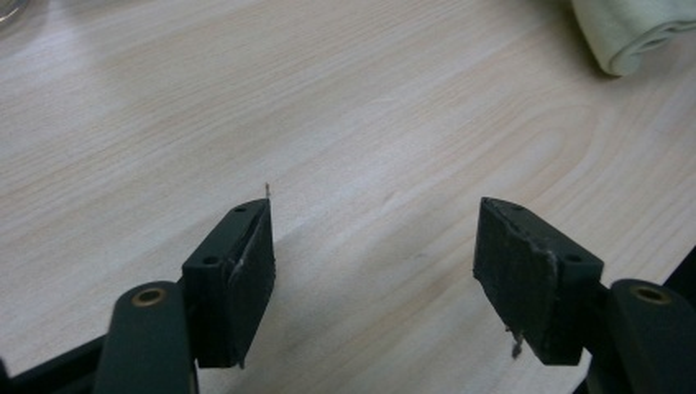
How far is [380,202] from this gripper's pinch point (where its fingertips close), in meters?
0.014

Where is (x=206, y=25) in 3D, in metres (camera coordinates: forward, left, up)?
(0.150, 0.060, 0.073)

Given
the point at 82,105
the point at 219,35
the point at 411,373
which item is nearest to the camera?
the point at 411,373

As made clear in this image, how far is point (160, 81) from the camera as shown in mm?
136

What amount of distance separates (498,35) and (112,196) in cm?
17.7

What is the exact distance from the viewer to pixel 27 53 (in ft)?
0.438

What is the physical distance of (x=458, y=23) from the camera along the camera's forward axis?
171 mm

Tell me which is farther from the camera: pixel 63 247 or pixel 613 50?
pixel 613 50

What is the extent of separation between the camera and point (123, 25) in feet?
0.475

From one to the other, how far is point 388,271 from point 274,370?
0.045 meters

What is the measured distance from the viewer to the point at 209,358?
0.220 feet

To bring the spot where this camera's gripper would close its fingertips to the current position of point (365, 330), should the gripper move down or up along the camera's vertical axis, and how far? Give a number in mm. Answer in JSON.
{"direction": "down", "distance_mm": 33}

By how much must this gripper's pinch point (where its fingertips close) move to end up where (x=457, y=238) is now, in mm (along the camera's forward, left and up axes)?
(11, -28, -7)

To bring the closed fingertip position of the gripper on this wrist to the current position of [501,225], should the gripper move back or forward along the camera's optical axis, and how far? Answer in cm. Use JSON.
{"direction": "back", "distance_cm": 3.0}

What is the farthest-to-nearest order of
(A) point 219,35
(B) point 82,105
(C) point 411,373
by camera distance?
(A) point 219,35
(B) point 82,105
(C) point 411,373

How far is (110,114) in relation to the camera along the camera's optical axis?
0.418 feet

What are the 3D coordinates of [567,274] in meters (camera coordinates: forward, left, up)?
(0.064, -0.040, -0.014)

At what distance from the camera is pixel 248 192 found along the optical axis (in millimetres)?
121

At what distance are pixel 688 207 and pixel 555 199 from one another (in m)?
0.058

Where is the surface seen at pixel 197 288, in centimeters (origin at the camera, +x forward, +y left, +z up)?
(6.4, 2.7, -1.6)

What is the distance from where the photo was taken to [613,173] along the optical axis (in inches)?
5.70

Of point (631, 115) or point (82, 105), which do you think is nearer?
point (82, 105)

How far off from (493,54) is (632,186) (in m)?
0.081

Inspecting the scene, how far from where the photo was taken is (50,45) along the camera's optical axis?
0.447ft

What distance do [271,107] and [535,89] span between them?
117mm
